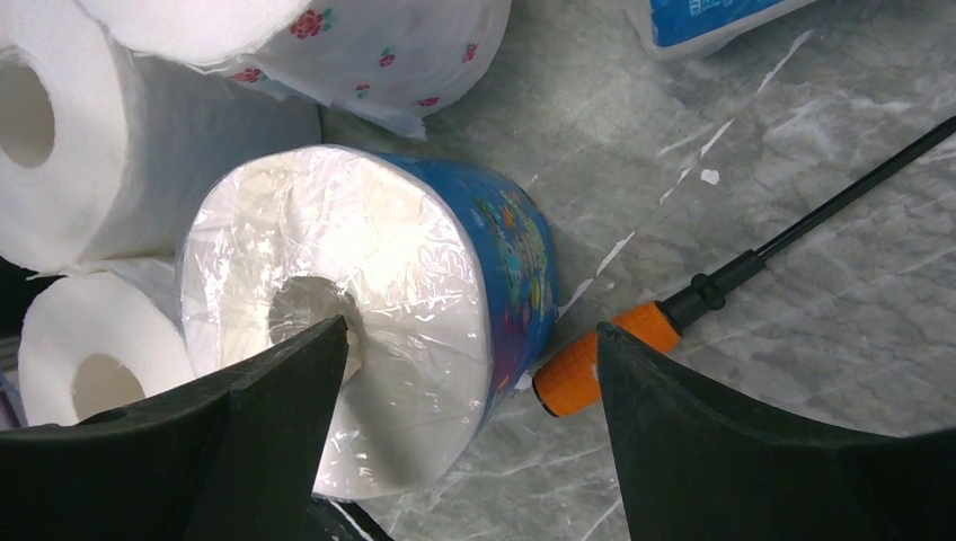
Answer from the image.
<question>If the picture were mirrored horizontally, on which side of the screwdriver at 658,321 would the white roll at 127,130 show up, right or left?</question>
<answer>right</answer>
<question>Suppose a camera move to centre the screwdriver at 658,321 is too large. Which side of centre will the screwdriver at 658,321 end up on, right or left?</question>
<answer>left</answer>
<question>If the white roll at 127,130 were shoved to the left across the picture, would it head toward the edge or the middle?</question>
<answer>the edge</answer>
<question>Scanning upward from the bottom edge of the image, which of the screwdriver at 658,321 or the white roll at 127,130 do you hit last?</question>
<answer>the white roll</answer>
